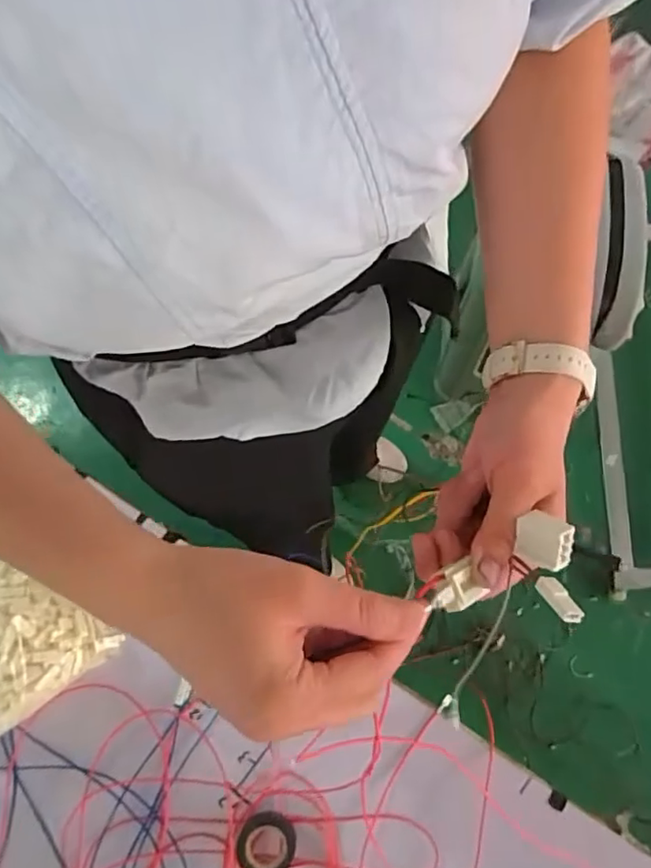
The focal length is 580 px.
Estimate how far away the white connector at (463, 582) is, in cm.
27.8
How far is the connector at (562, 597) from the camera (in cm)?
26.8
